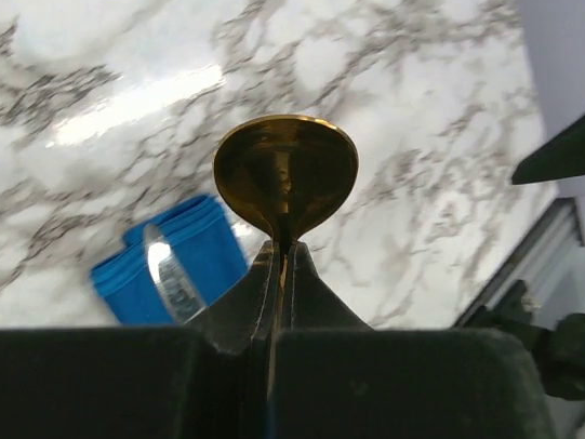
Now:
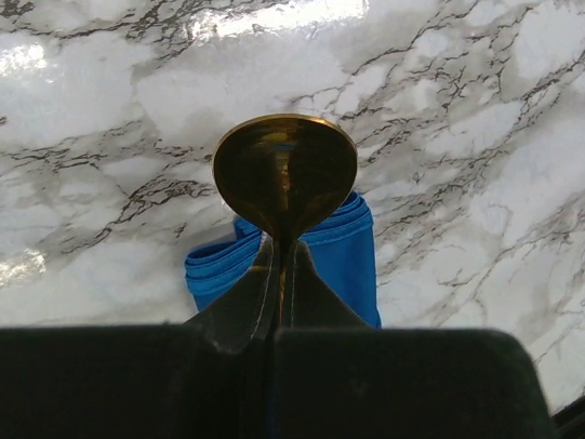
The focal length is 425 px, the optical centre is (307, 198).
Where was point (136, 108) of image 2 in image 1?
[22, 172]
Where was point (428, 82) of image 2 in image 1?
[240, 108]
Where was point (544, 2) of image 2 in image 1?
[305, 39]
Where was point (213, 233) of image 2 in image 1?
[108, 250]
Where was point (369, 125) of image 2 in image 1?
[204, 147]
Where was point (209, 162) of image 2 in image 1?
[90, 198]
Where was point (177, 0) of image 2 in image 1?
[35, 92]
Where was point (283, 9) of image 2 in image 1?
[115, 82]
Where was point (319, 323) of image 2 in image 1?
on the gripper
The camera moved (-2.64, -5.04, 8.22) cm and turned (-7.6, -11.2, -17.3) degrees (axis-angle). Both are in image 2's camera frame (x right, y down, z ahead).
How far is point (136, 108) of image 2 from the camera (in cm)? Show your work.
Same point in image 1: (22, 172)
Lens distortion: small
Without the rotation = (22, 172) rotated by (7.6, 11.2, 17.3) degrees = (149, 54)
Disparity in y = 54 - 108 = -54 px
Pixels from centre = 54 - 198 = -144 px
Depth = (focal length * move down - pixels from centre * move ahead) / disparity = (425 * (-5.04) - (-144) * 8.22) / (-54) = (-2142 - (-1183.68)) / (-54) = -958.32 / (-54) = 17.7 cm
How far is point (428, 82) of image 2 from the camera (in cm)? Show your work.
Same point in image 1: (240, 108)
Lens distortion: small
Without the rotation = (240, 108) rotated by (7.6, 11.2, 17.3) degrees = (361, 44)
Disparity in x = 361 - 428 = -67 px
Pixels from centre = 361 - 307 = 54 px
Depth = (focal length * move right - pixels from centre * move ahead) / disparity = (425 * (-2.64) - 54 * 8.22) / (-67) = (-1122 - 443.88) / (-67) = -1565.88 / (-67) = 23.4 cm
